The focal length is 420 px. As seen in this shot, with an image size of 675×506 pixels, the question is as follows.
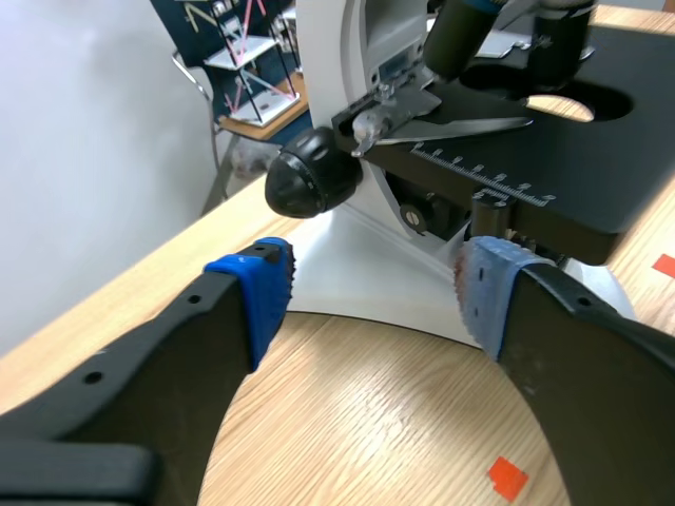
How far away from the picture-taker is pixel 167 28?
109.1cm

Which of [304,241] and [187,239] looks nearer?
[304,241]

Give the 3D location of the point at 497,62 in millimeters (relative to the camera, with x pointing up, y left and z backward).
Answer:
(100, -79, -208)

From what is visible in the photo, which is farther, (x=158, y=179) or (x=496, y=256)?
(x=158, y=179)

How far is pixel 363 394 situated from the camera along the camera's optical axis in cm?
30.5

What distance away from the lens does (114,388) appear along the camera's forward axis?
0.227 feet

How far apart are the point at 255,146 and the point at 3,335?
935 millimetres

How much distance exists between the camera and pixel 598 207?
0.139m

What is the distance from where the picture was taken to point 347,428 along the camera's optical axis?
0.955ft

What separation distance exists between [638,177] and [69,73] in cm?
124.3

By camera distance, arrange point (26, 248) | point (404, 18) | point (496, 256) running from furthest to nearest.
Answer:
1. point (26, 248)
2. point (404, 18)
3. point (496, 256)

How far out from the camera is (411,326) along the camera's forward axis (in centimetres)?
31.2

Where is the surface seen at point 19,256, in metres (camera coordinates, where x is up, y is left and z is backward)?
(0.009, 0.790, -1.008)

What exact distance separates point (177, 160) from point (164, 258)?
1007 millimetres

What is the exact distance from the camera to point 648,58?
18.4cm

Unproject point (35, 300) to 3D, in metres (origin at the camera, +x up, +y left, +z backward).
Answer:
(-0.104, 0.785, -1.054)

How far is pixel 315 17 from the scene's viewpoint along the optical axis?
0.214 meters

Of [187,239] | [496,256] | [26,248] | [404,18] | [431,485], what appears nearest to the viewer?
[496,256]

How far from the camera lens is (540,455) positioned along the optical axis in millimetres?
256

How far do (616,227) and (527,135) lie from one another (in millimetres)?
56

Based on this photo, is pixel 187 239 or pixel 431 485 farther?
pixel 187 239

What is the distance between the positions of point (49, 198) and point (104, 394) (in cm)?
120.4

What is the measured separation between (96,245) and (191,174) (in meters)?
0.383
